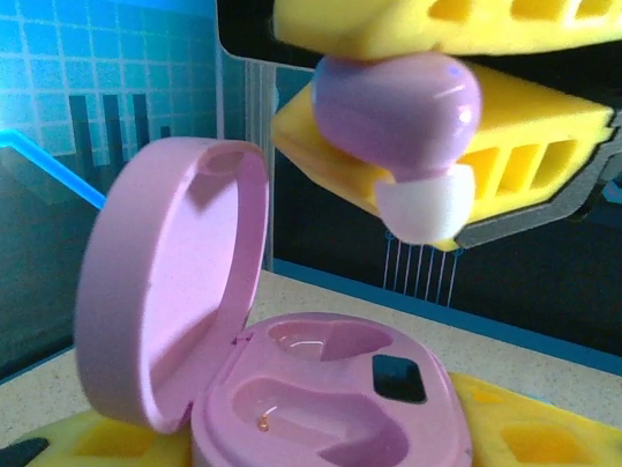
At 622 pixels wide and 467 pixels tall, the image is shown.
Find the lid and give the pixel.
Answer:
(171,280)

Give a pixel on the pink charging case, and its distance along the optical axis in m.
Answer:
(338, 419), 0.073 m

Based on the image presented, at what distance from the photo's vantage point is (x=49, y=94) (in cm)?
50.1

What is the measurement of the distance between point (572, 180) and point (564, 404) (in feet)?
1.63

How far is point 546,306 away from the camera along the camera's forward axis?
62.0cm

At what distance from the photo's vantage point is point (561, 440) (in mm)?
72

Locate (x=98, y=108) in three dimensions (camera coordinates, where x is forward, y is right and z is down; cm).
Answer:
(55.2, -25.8, -15.3)

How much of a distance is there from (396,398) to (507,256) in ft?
2.02

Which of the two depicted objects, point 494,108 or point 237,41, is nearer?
point 494,108

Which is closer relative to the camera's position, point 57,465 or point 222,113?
point 57,465

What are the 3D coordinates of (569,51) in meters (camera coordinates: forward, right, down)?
(0.099, 0.059, -0.041)

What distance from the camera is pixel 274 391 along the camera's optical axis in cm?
7.6

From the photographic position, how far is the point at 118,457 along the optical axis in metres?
0.07

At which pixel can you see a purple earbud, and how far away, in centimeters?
(402, 112), 4.9 centimeters

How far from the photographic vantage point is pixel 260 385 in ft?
0.25

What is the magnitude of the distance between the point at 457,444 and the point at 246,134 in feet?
2.49

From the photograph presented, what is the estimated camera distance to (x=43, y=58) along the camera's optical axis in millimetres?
489

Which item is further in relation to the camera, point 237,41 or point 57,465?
point 237,41

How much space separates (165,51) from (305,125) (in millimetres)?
631

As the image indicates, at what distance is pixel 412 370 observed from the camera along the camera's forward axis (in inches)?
3.30
